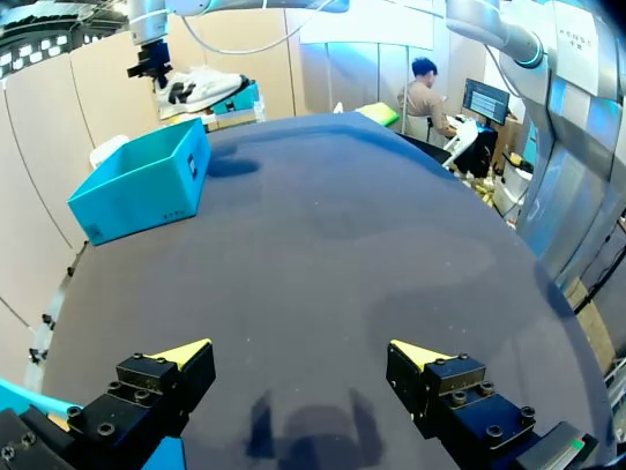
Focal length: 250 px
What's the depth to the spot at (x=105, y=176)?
approx. 492 mm
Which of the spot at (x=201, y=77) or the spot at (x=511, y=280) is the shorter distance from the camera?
the spot at (x=511, y=280)
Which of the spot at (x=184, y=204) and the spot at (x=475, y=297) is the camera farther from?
the spot at (x=184, y=204)
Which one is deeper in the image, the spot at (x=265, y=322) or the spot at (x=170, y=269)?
the spot at (x=170, y=269)
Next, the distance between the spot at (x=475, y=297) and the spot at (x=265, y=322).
approx. 300 mm
